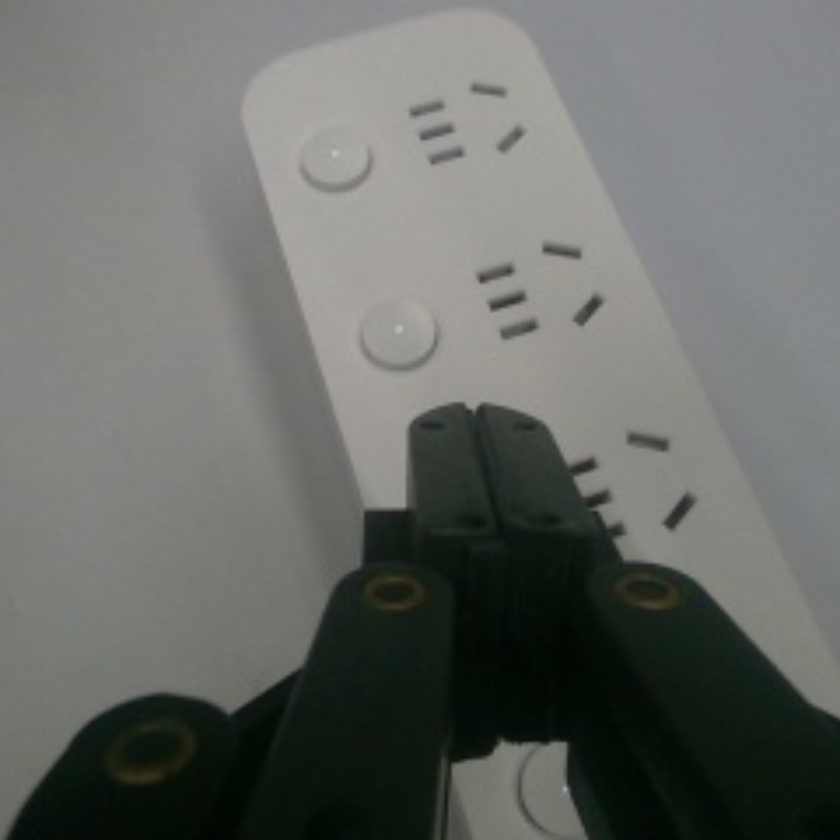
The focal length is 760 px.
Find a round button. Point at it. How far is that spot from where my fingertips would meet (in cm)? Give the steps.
Where the fingertips would meet: at (447, 463), depth ≈ 11.2 cm
Round button: at (400, 330), depth ≈ 14.6 cm
Forward = object depth - fingertip depth = 14.6 - 11.2 = 3.4 cm
Right of the fingertips ≈ -0.6 cm
Down from the fingertips ≈ -2.4 cm
Total distance = √(forward² + right² + down²) = √(3.4² + (-0.6)² + (-2.4)²) = 4.2 cm
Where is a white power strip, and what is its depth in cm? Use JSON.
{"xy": [477, 295], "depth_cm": 15.0}
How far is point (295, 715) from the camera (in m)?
0.055
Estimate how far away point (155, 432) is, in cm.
17.6
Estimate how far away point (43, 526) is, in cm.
17.0
